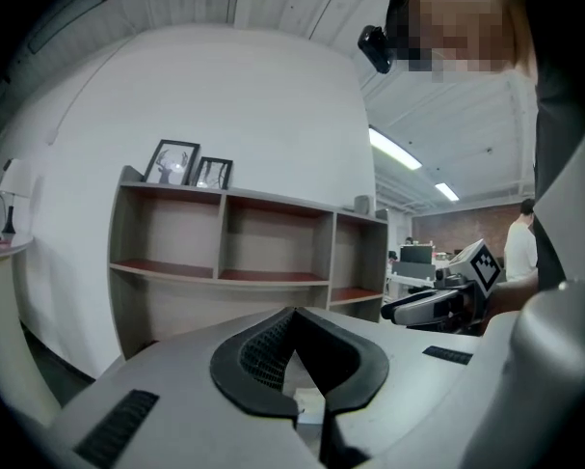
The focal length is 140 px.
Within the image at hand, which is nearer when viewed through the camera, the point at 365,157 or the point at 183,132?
the point at 183,132

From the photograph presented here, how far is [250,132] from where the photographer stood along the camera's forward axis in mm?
478

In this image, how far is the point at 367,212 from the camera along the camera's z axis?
0.492 metres

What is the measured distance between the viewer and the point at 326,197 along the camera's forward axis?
0.564m

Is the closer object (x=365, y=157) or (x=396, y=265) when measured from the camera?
(x=365, y=157)

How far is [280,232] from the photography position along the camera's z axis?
0.500 metres

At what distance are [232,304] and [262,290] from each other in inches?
4.31

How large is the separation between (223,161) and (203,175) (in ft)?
0.265

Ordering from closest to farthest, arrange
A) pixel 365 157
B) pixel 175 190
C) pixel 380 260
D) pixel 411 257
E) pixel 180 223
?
pixel 175 190
pixel 180 223
pixel 380 260
pixel 365 157
pixel 411 257

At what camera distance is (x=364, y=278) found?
0.573 meters

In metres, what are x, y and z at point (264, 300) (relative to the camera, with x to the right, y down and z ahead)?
(-0.095, 0.226, 0.465)

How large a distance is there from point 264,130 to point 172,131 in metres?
0.357

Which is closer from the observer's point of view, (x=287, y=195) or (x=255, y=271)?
(x=255, y=271)

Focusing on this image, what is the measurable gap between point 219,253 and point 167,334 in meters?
0.394

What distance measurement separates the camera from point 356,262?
1.958 ft

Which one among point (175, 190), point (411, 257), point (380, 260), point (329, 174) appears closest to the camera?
point (175, 190)

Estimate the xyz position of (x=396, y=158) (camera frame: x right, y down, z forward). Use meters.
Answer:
(1.426, -1.042, 1.629)

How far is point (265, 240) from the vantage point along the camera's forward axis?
0.481 meters

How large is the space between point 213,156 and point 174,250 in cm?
33.7

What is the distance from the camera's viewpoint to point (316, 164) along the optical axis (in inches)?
21.99

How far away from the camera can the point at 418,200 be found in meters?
3.379

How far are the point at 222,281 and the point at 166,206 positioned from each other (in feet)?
1.043

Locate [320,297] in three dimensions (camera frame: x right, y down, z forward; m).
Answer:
(0.089, 0.199, 0.434)
